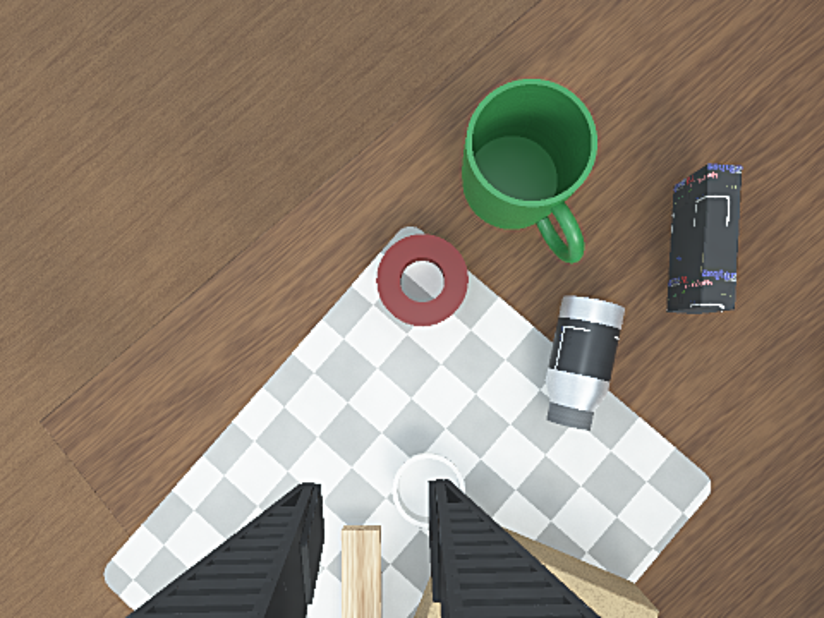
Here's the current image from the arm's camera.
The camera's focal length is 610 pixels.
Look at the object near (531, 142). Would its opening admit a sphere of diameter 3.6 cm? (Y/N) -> Y.
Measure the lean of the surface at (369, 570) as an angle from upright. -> 89°.
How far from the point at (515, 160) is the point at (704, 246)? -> 14.4 cm.
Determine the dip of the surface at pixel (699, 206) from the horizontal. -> 88°.
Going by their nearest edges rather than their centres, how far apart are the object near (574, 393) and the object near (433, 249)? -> 6.6 cm.
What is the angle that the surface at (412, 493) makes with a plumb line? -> 89°.
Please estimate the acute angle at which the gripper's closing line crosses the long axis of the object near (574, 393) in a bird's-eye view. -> 76°.
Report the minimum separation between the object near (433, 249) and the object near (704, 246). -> 14.6 cm.
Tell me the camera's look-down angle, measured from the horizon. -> 86°.
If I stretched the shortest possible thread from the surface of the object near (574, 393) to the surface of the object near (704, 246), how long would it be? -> 3.8 cm.
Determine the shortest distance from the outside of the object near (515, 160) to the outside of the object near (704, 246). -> 7.5 cm.
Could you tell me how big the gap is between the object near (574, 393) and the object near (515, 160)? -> 2.3 cm.
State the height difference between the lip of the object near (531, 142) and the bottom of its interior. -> 8.3 cm.
